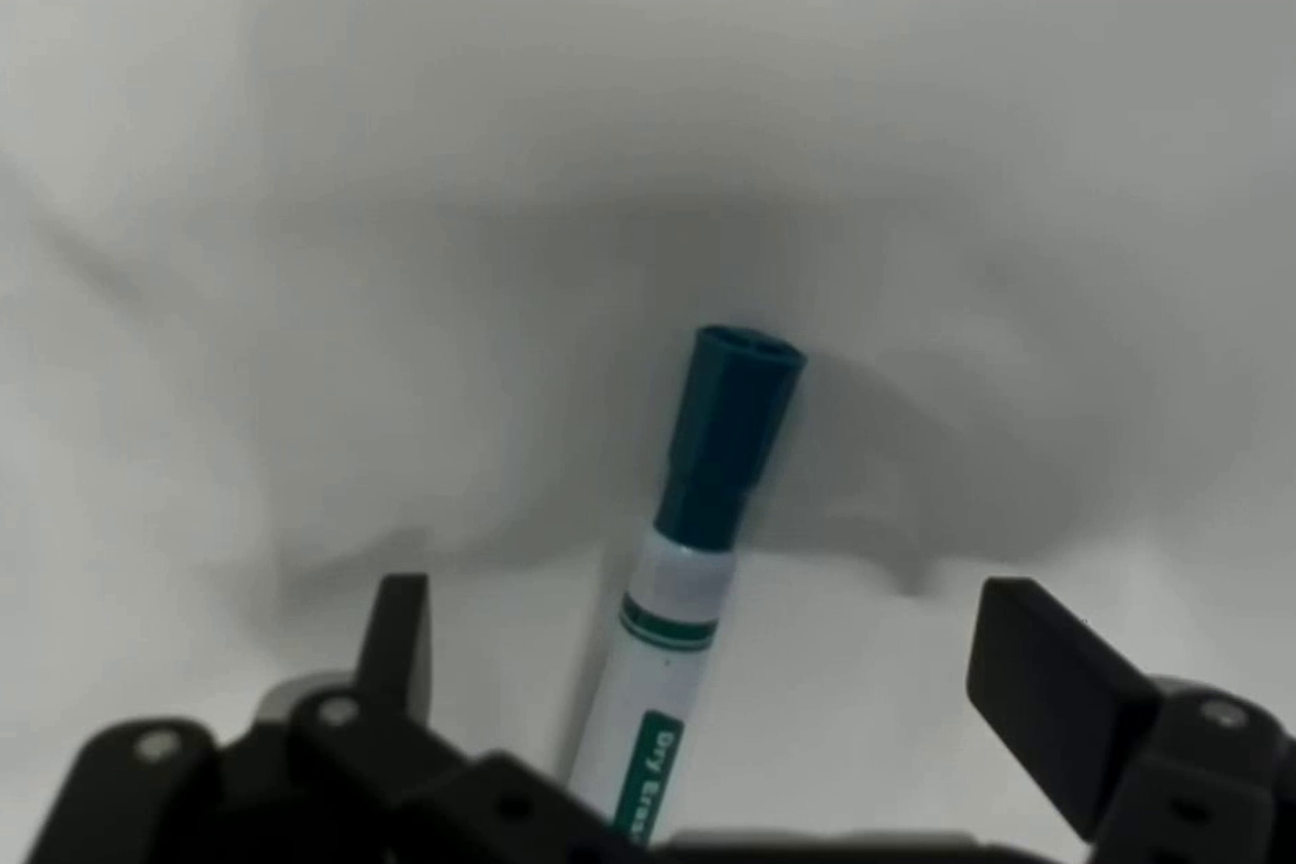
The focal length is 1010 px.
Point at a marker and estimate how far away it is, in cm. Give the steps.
Location: (672, 604)
Opposite edges: (633, 566), (726, 596)
Size in pixels = √((726 − 633)² + (596 − 566)²) = 98 px
Actual size ≈ 1.7 cm
Distance = focal length × actual size ÷ size in pixels = 1010 × 1.7 ÷ 98 = 17.5 cm
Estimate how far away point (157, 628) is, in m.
0.198
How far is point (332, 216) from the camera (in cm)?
16.7
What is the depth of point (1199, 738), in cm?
11.0
